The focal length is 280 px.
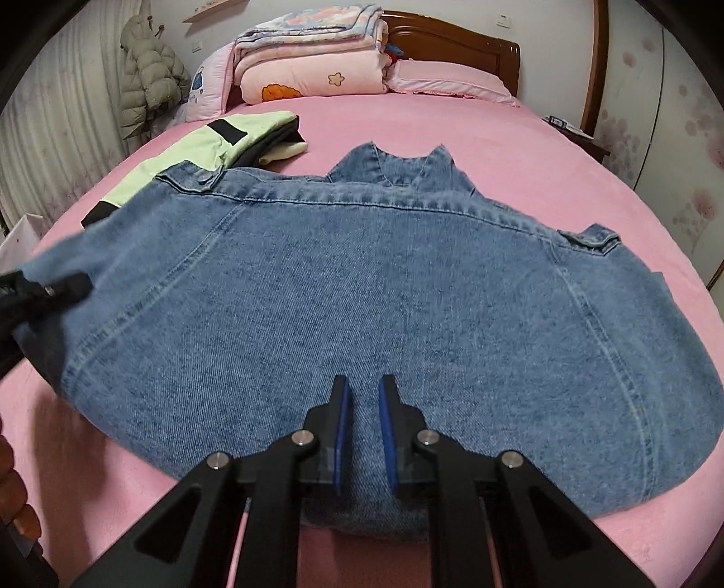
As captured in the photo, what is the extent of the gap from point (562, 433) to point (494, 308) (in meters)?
0.08

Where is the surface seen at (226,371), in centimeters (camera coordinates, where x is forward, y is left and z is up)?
(12.5, 6.9, -2.9)

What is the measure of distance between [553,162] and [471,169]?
0.26 m

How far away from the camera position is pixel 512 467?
0.198ft

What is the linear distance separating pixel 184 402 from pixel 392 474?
0.11m

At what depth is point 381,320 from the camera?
0.15 meters

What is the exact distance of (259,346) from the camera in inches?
5.34

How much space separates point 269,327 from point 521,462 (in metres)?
0.13

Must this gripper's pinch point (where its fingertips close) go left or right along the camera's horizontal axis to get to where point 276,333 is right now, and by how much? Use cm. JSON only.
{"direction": "left", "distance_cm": 4.7}

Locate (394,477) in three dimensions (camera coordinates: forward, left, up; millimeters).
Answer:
(68, -8, -46)

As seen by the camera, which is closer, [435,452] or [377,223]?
[435,452]

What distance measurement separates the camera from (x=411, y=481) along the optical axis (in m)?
0.06

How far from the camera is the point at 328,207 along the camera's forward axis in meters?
0.22

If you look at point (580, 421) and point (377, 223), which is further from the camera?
point (377, 223)

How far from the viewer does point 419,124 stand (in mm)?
507

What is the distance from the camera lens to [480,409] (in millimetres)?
114

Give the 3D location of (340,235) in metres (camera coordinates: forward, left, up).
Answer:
(0.194, 0.017, 0.055)

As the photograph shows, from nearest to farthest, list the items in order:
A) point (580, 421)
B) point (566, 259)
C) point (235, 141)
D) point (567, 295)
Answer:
point (580, 421) < point (567, 295) < point (566, 259) < point (235, 141)

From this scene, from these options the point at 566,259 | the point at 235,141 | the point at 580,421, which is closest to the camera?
the point at 580,421

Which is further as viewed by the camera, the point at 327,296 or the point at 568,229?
the point at 568,229

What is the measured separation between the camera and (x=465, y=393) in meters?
0.12

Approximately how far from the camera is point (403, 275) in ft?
0.56

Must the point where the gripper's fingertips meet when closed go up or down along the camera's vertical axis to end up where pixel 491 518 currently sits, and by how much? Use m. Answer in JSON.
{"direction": "down", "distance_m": 0.021}

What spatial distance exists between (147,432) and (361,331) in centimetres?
12.8

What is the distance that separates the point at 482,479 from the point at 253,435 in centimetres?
9.4

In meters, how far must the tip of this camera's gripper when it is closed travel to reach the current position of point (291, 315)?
0.06

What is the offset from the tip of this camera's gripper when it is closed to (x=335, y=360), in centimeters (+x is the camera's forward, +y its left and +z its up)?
(0.3, 1.5, 1.4)
